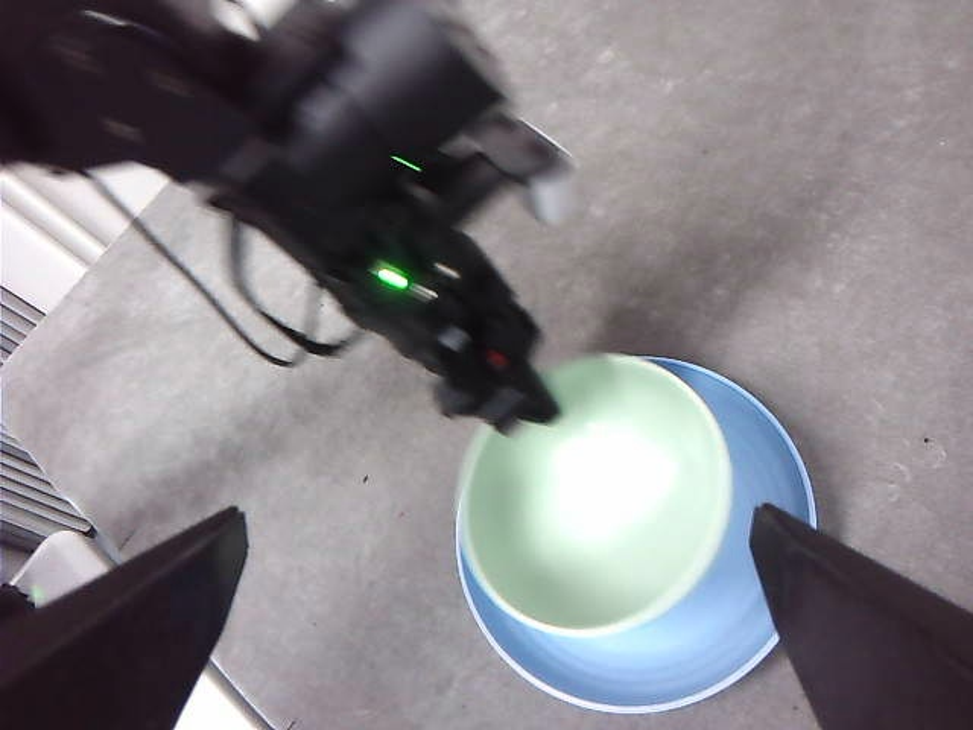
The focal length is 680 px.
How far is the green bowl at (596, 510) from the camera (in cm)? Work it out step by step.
Actual span ~ 14.6 cm
Edges: (488, 593), (706, 406)
Apparent span = sqrt((706 - 488)**2 + (593 - 406)**2) = 287 px
Distance from the camera = focal length * actual span / apparent span = 680 * 14.6 / 287 = 34.6 cm
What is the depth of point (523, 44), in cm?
67.4
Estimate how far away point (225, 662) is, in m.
0.45
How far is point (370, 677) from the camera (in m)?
0.41
